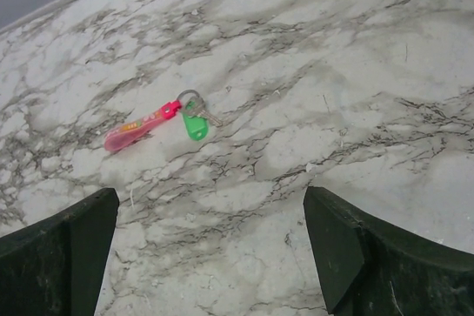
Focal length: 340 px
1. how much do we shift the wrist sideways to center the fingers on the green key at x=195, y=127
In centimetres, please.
left: 2.4 cm
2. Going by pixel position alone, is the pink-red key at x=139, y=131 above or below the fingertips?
above
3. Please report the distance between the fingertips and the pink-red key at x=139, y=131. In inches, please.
10.7 in
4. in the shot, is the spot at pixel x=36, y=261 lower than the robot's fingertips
yes
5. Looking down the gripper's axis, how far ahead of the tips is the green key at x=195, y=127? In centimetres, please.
17.8 cm
